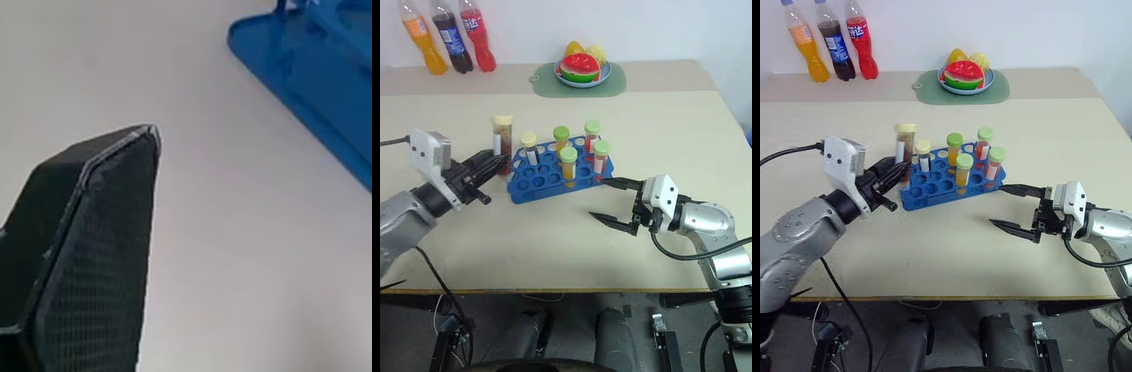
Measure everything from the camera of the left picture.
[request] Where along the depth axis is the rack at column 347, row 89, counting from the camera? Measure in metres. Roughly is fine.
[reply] 0.24m
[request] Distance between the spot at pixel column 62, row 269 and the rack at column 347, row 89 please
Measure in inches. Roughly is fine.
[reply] 7in
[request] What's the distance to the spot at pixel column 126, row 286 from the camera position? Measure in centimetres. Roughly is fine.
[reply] 9cm
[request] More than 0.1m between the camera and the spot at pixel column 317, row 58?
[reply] yes
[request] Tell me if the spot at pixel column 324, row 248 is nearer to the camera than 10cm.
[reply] no
